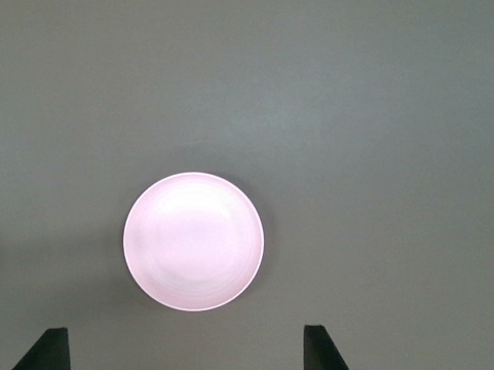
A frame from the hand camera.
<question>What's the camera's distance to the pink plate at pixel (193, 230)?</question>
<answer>It's 578 mm away.</answer>
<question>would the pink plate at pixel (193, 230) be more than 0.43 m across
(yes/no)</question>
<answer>no</answer>
